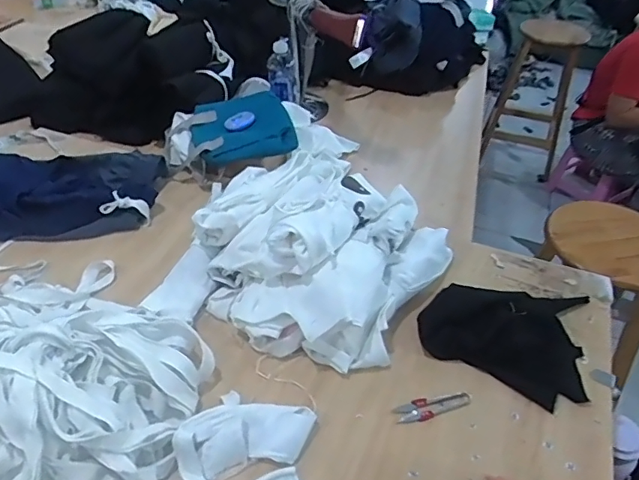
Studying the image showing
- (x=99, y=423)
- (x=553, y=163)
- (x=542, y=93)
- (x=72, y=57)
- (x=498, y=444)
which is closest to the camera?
(x=99, y=423)

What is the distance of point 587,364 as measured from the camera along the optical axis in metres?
0.680

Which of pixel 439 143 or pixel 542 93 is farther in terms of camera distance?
pixel 542 93

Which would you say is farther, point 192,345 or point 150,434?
point 192,345

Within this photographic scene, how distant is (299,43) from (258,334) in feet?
2.440

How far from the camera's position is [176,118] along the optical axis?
3.440ft

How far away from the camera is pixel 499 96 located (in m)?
2.486

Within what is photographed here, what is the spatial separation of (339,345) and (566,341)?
0.313 meters

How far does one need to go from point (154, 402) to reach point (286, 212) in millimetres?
287

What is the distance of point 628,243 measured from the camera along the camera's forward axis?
1.061 metres

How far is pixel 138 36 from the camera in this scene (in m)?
1.184

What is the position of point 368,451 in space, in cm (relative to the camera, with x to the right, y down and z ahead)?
(5.8, 25.0, 60.0)

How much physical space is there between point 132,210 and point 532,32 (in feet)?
5.228

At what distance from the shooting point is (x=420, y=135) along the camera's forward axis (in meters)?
1.300

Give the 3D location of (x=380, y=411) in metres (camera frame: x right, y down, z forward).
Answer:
(0.076, 0.214, 0.634)

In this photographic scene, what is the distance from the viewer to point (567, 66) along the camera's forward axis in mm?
2518

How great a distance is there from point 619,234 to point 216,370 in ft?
2.937

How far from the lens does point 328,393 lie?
65.6cm

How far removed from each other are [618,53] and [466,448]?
1428 mm

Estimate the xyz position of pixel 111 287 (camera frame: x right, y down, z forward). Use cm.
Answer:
(-33.4, 7.7, 81.5)

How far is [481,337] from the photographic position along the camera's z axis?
0.684 metres

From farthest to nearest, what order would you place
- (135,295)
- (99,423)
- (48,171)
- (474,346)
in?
(48,171), (135,295), (474,346), (99,423)
